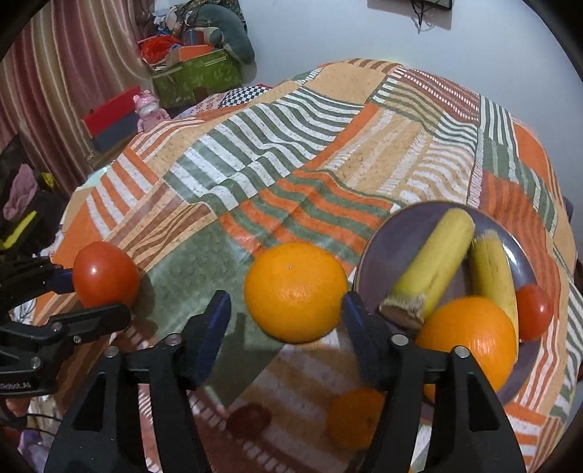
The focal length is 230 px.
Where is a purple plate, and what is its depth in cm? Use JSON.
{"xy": [383, 237], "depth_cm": 16.5}
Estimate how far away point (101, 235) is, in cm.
19.9
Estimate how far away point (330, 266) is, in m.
0.130
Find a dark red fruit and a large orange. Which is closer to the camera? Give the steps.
Dark red fruit: pixel (250, 418), depth ≈ 9.9 cm
Large orange: pixel (295, 291), depth ≈ 12.0 cm
Compare the depths: 9.9 < 12.0
Answer: dark red fruit
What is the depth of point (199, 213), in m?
0.177
